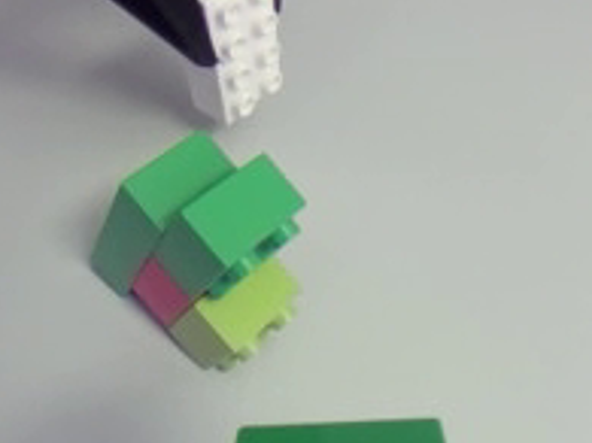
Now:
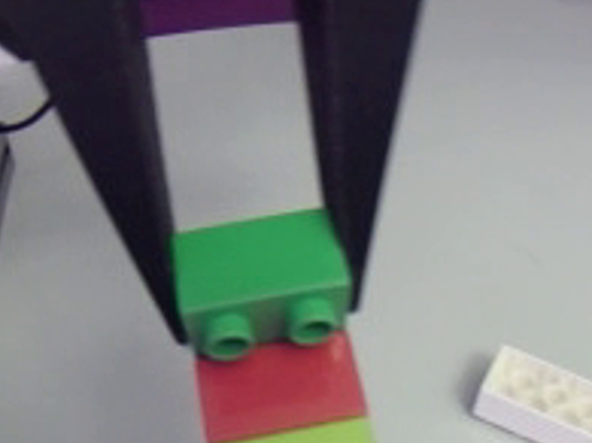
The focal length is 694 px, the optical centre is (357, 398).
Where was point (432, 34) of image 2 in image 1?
out of view
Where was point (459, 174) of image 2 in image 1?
out of view
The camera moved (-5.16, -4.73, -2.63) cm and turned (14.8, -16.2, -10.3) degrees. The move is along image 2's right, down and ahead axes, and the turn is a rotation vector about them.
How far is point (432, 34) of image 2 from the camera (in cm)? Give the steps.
Match in image 1: out of view, so can't triangulate
Estimated depth ≈ 61.3 cm
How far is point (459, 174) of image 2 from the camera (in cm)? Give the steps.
Match in image 1: out of view, so can't triangulate
Estimated depth ≈ 44.8 cm
